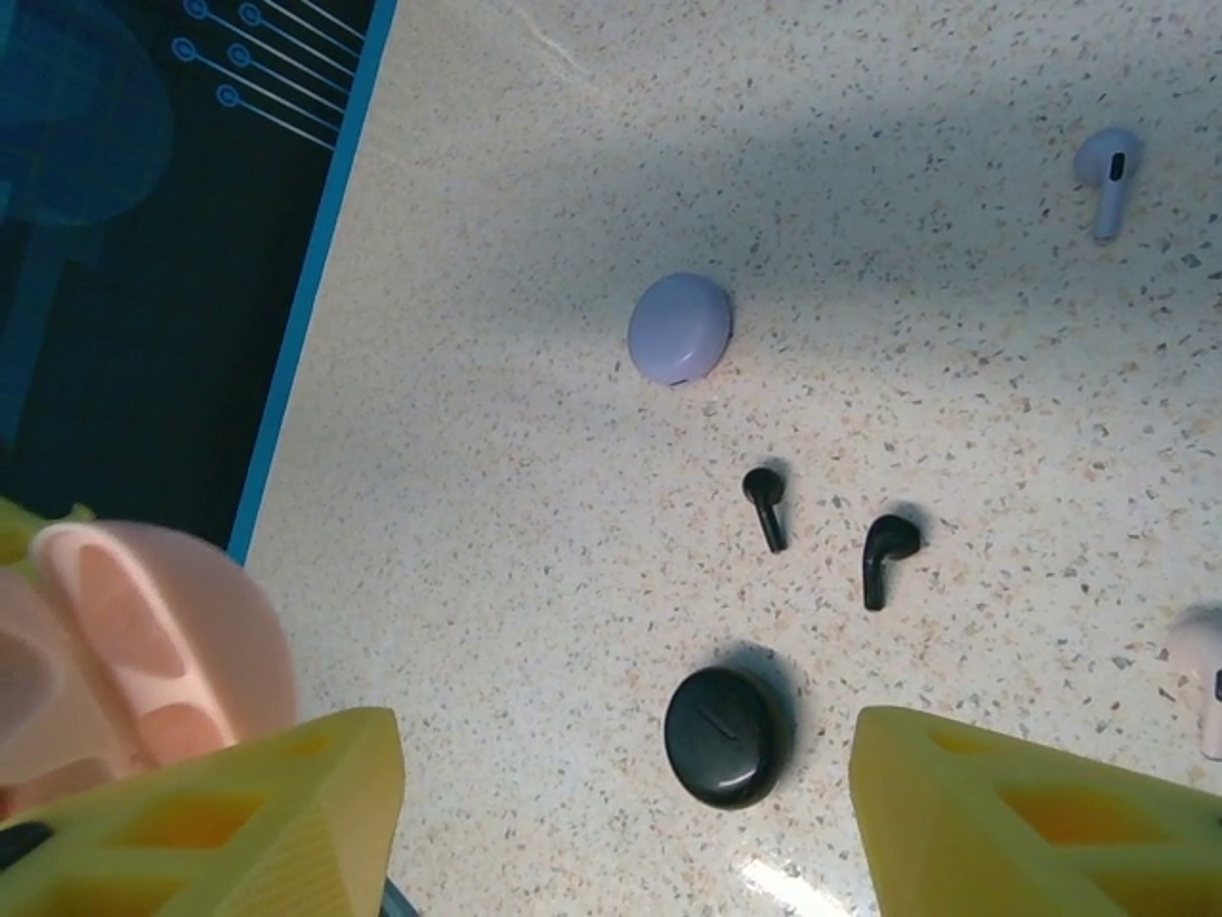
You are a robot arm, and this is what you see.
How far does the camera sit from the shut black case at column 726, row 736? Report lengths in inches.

About 10.1 inches.

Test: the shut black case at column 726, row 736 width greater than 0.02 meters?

Yes.

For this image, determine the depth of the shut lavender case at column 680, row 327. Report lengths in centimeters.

About 31.2 centimeters.

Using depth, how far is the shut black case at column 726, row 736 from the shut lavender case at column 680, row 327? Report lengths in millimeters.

About 161 millimeters.

